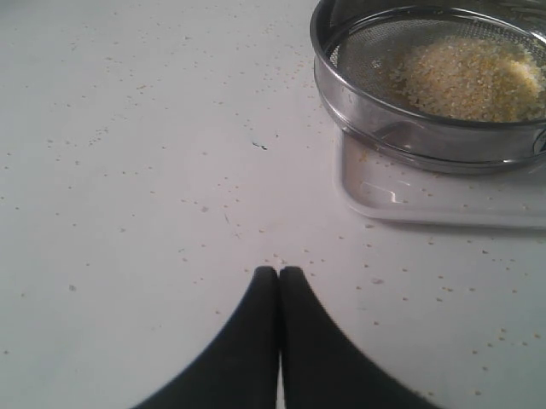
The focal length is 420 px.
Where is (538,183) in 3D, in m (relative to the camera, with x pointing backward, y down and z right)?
(-0.274, -0.001, 0.173)

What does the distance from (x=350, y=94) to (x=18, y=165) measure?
257mm

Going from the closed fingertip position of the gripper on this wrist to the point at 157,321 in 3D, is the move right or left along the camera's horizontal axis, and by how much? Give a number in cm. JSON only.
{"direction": "left", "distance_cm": 6.6}

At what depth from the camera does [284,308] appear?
0.299 feet

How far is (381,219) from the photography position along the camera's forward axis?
0.882ft

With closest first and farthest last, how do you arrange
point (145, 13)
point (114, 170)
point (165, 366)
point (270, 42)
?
1. point (165, 366)
2. point (114, 170)
3. point (270, 42)
4. point (145, 13)

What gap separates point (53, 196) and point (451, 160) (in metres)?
0.272

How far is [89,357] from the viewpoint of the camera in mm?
227

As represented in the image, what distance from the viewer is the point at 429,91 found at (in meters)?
0.309

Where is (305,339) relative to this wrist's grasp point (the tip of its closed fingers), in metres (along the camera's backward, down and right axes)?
(0.040, -0.003, 0.005)

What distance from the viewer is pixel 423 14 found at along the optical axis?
38.9 centimetres

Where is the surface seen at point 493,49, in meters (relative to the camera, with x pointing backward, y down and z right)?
(-0.321, -0.103, 0.168)

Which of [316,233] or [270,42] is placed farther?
[270,42]

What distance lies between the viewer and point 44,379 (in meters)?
0.220

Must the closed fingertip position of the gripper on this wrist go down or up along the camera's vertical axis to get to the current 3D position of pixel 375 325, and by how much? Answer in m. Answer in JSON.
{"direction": "down", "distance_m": 0.042}

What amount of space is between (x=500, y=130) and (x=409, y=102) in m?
0.088

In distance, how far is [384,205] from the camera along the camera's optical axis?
27.4cm

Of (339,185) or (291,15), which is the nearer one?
(339,185)

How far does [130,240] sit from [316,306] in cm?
20.8

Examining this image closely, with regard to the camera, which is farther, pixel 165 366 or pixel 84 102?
pixel 84 102

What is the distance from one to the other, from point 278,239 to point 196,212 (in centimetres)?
6.1

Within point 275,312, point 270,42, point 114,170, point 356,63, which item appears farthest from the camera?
point 270,42

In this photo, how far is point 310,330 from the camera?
3.26 inches

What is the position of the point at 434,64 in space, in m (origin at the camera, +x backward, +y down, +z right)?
(-0.320, -0.092, 0.123)

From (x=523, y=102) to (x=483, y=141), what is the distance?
0.085 meters

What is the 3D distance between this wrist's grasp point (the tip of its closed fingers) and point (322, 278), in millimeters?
131

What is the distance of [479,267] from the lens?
242 mm
